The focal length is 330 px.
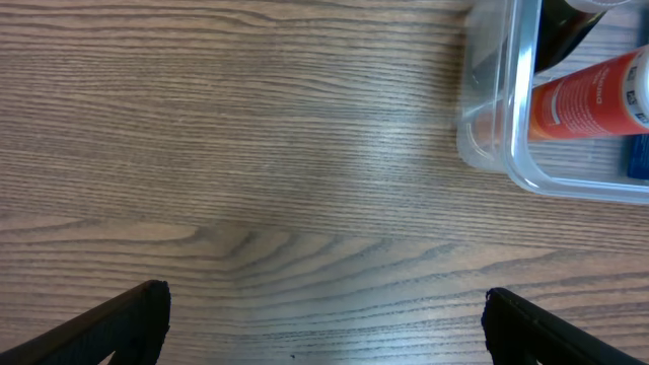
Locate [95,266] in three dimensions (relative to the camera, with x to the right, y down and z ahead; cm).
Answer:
(-17.4, 6.3, 24.6)

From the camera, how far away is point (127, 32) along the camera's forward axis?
233 mm

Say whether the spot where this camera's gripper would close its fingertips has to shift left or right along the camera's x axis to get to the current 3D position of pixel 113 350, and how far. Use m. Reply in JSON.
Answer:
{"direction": "left", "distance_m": 0.046}

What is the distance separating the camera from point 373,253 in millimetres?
233

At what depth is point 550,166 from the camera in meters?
0.221

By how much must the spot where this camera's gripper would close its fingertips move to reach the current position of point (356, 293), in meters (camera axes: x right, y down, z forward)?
(0.022, 0.045, 0.140)

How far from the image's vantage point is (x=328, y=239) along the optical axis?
0.234 m

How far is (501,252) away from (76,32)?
341 mm

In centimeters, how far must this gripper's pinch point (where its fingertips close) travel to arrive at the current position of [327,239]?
13.9

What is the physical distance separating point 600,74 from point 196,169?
22.6cm

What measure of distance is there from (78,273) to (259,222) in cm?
14.6

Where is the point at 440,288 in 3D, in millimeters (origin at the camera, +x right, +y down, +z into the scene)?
(80, 74, 231)

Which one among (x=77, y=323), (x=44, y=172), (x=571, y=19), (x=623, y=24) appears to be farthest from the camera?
(x=44, y=172)

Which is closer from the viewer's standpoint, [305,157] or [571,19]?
[571,19]

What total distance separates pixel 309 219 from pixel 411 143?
8.8 centimetres

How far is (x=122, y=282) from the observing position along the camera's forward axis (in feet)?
0.807

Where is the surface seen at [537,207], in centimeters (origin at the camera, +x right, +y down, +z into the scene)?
(14.5, 1.6, 22.4)

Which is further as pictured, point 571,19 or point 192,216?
point 192,216

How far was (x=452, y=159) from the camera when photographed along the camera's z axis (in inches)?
8.87

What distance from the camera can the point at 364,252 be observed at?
0.764 feet

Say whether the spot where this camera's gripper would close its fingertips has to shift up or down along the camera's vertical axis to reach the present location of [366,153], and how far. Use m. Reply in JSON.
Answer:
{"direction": "up", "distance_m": 0.054}

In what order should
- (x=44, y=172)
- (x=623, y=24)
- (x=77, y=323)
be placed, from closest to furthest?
(x=77, y=323)
(x=623, y=24)
(x=44, y=172)

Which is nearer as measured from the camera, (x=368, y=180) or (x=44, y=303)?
(x=368, y=180)

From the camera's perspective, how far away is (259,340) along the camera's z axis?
0.242 metres

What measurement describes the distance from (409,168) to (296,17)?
13.0 centimetres

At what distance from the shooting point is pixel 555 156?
0.220m

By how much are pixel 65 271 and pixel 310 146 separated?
21.0 centimetres
